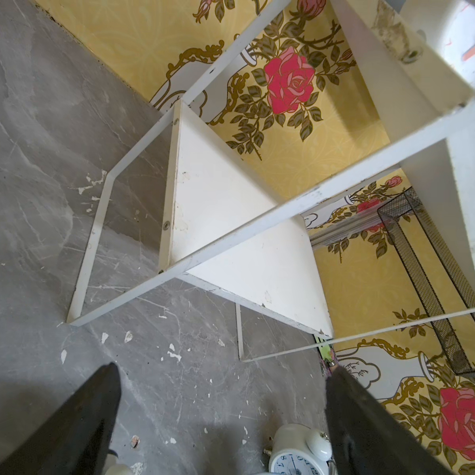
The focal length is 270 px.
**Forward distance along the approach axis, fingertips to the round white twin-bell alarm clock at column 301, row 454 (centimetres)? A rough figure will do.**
13 centimetres

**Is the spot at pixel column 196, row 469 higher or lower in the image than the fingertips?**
lower

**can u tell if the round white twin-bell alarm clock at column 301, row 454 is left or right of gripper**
right

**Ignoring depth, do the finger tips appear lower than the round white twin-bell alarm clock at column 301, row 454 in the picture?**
no

